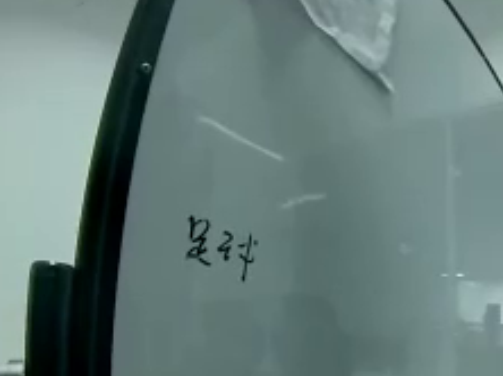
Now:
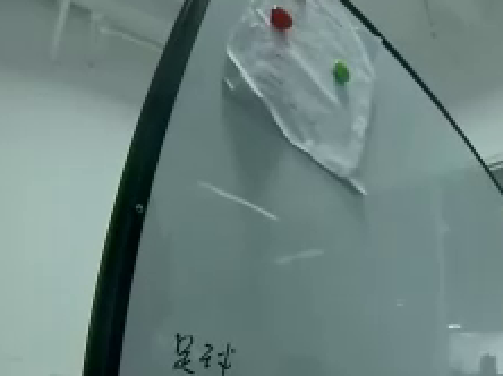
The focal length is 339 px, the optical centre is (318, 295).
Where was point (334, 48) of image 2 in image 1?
out of view
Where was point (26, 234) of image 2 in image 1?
[22, 181]
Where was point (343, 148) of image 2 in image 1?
[370, 42]
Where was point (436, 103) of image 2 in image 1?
[460, 20]
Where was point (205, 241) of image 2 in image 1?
[223, 113]
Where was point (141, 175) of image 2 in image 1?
[148, 34]
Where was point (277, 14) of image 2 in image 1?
out of view
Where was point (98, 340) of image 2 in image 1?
[94, 217]
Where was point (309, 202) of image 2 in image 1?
[337, 91]
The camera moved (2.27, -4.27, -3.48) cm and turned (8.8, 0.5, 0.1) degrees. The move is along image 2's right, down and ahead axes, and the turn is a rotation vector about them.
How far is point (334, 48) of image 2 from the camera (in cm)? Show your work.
In image 1: out of view, so can't triangulate
Estimated depth ≈ 39.6 cm
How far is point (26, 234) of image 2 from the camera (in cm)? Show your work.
In image 1: (22, 181)
Lens distortion: too large to triangulate
Estimated depth ≈ 153.9 cm
